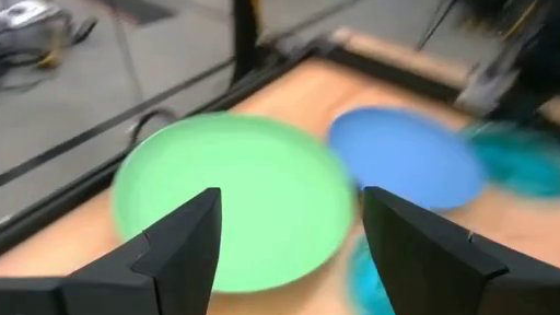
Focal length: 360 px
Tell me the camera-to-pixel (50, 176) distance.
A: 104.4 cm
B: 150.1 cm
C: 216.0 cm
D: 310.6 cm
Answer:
B: 150.1 cm
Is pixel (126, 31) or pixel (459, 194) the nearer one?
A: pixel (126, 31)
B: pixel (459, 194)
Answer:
B: pixel (459, 194)
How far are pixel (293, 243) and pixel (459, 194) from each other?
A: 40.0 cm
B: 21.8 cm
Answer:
B: 21.8 cm
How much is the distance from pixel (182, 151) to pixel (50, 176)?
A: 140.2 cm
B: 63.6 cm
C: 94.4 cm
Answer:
A: 140.2 cm
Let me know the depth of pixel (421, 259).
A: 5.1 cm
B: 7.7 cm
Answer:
B: 7.7 cm
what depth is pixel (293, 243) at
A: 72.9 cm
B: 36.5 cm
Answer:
B: 36.5 cm
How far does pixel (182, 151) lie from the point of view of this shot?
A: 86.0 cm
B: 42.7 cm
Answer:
B: 42.7 cm
